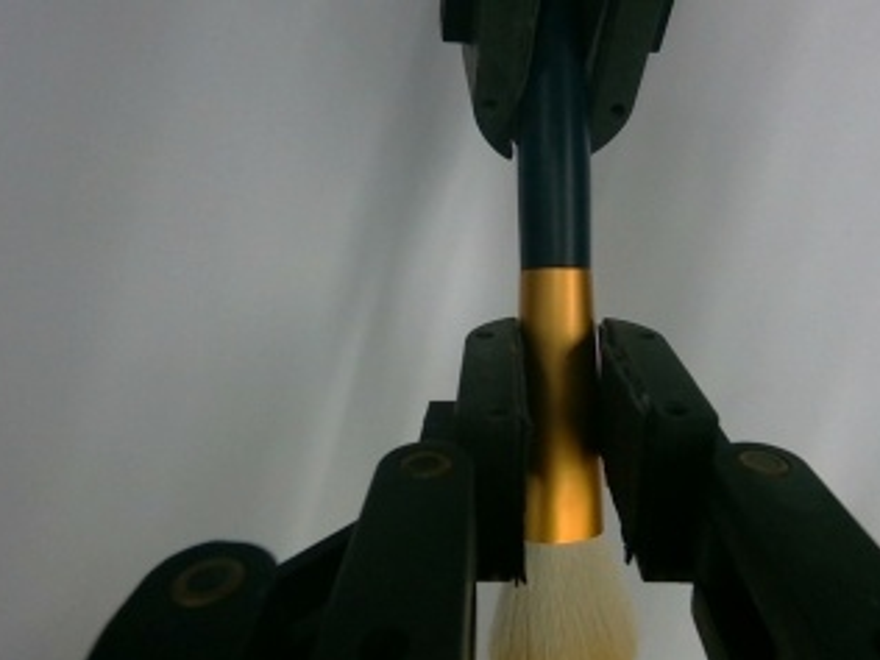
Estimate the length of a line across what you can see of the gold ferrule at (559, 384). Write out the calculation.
Physical span: about 3.7 cm
Opposite edges: (557, 268), (564, 541)
Apparent span = sqrt((564 - 557)^2 + (541 - 268)^2) = 273 px
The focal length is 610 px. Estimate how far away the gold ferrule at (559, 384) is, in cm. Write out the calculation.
Depth = focal length * physical span / apparent span = 610 * 3.7 / 273 = 8.3 cm
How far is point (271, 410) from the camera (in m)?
0.152
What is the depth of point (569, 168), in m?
0.084
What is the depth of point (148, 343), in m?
0.144
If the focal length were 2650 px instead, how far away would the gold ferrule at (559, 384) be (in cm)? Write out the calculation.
Depth = focal length * physical span / apparent span = 2650 * 3.7 / 273 = 35.9 cm
